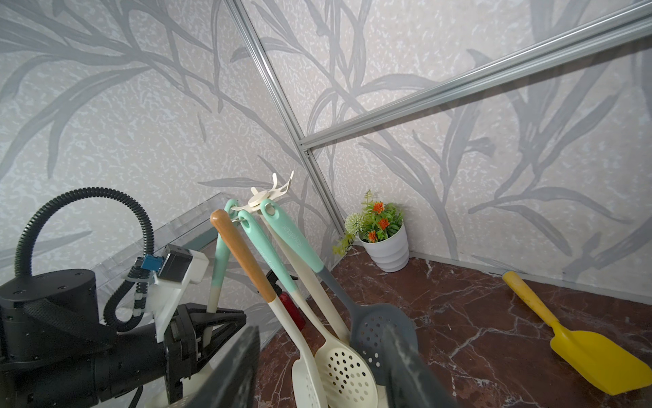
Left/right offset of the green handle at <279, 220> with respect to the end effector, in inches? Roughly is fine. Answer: Roughly 2 inches to the left for the green handle at <279, 220>.
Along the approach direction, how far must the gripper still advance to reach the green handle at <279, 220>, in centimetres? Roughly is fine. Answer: 16 centimetres from the fingertips.
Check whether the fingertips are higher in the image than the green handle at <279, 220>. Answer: No.
